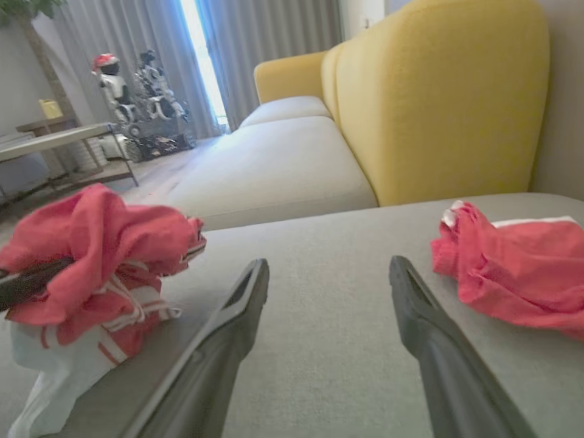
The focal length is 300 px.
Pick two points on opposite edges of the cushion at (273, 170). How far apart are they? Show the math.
True size ≈ 49.3 cm
Edges: (179, 184), (354, 160)
Size in pixels = √((354 - 179)² + (184 - 160)²) = 177 px
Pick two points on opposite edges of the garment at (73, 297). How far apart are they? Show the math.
True size ≈ 12.9 cm
Edges: (13, 235), (131, 356)
Size in pixels = √((131 - 13)² + (356 - 235)²) = 169 px
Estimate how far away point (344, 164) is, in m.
0.809
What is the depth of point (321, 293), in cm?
31.4
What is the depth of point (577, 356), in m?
0.222
